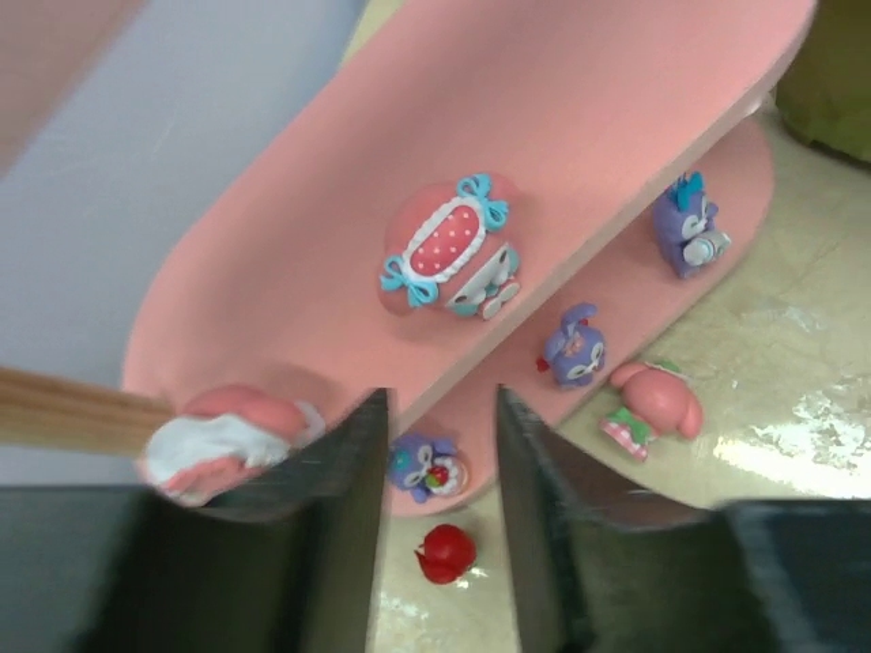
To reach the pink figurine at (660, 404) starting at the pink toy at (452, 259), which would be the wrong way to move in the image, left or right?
Left

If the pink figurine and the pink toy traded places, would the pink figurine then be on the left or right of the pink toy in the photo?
Left

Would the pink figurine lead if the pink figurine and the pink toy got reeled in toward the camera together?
No

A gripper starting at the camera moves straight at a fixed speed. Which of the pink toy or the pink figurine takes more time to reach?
The pink figurine

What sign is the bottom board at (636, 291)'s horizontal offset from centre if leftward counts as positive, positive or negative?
Negative

